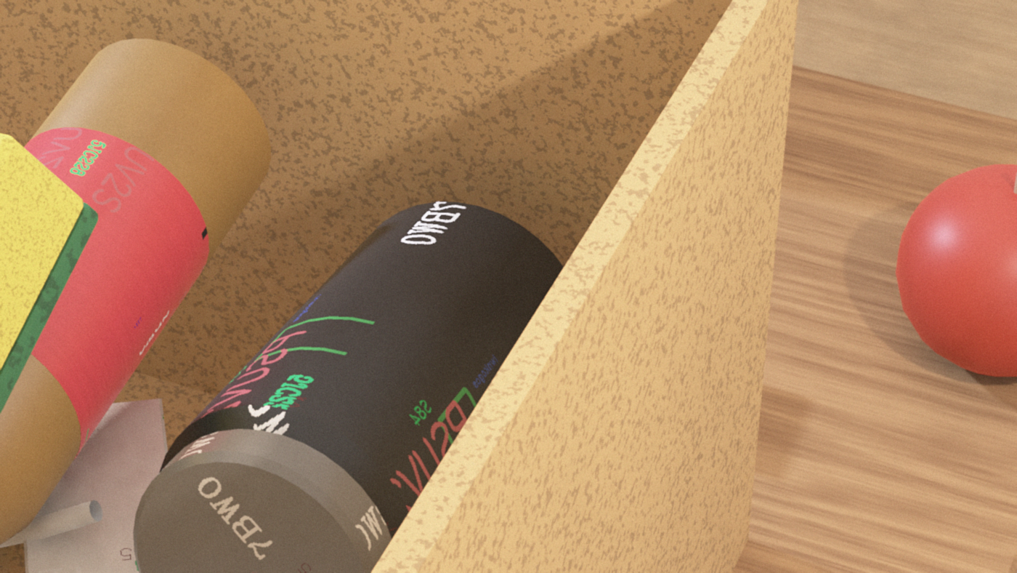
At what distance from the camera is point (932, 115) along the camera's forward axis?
3.550 ft

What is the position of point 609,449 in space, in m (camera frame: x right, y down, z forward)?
(0.025, 0.040, 0.711)

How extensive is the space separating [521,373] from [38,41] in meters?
0.306

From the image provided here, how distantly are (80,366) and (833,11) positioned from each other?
2010 mm

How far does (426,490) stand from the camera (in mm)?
605

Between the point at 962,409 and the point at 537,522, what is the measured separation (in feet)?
1.064

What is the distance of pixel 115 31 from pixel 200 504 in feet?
0.694

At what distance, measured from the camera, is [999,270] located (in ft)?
3.037

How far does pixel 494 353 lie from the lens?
76.7 cm

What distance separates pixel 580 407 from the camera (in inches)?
26.54

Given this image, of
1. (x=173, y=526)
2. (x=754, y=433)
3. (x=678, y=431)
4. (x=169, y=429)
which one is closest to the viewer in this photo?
(x=173, y=526)

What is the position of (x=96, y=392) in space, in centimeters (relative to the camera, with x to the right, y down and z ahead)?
(-10.8, 2.8, 76.0)

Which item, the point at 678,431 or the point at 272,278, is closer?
the point at 678,431

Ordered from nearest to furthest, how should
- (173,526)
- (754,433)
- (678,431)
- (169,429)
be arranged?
(173,526), (678,431), (754,433), (169,429)

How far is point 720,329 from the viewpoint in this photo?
2.602 feet

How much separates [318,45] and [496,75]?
0.184 feet

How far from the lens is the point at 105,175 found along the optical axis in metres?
0.781

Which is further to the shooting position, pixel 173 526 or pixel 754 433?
pixel 754 433

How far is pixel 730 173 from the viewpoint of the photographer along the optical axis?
2.483ft

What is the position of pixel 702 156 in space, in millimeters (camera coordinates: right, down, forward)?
(48, -32, 724)

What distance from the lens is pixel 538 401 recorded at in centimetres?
64.0

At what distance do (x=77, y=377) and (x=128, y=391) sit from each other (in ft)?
0.662
